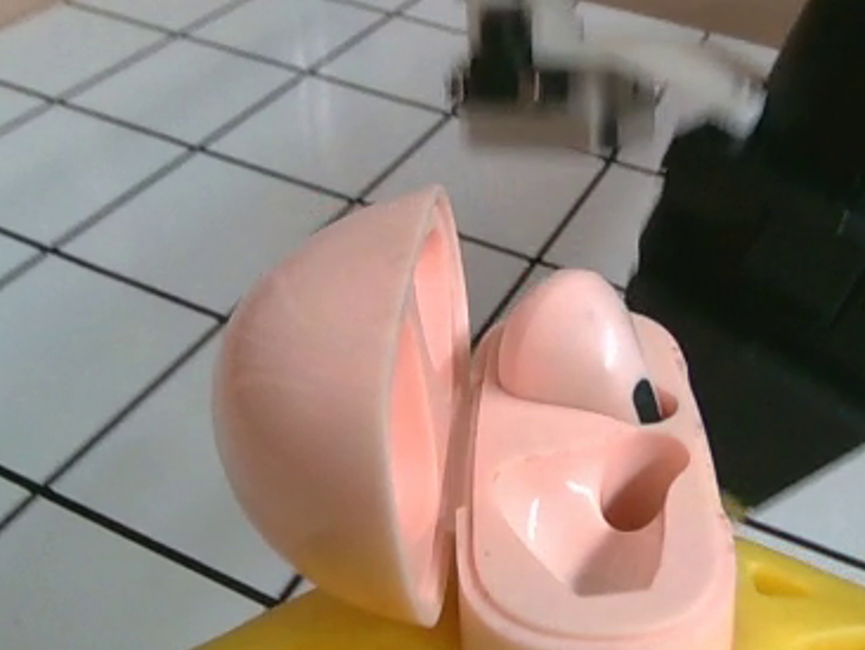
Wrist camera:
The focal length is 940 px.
Please work out how wide the earbud is.
a: 1.1 inches
b: 0.5 inches
Answer:
b: 0.5 inches
What is the Euclidean distance between the lid at (346, 348) and the pink charging case at (379, 450) in inches?
Answer:
0.3 inches
